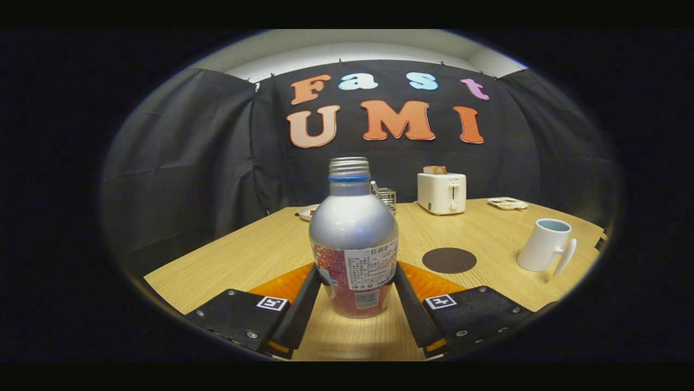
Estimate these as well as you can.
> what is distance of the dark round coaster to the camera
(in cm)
26.6cm
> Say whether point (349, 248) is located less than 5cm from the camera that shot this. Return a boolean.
false
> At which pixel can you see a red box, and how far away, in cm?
The camera can't see the red box from here.
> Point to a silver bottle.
(354, 228)
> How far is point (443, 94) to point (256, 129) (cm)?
126.8cm
